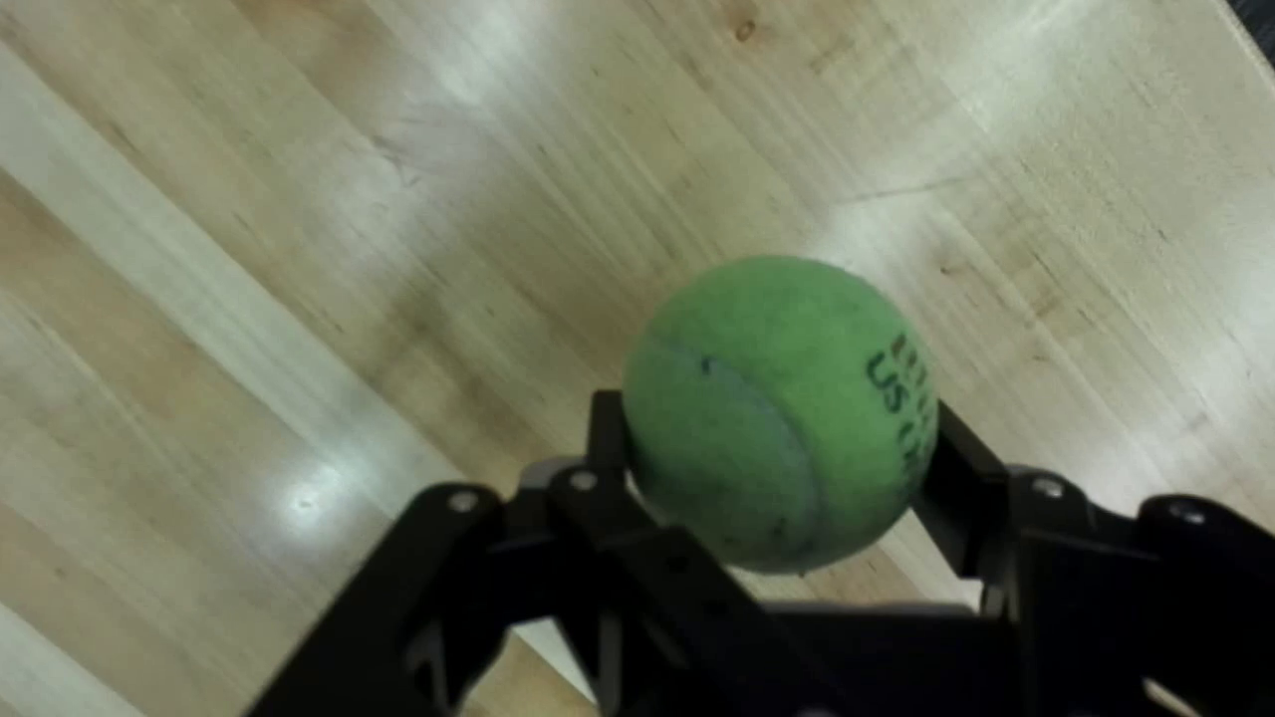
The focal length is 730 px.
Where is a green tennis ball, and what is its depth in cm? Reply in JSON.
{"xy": [777, 407], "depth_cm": 12.1}
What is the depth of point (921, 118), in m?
0.214
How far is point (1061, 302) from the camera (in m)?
0.226
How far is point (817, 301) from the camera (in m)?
0.130
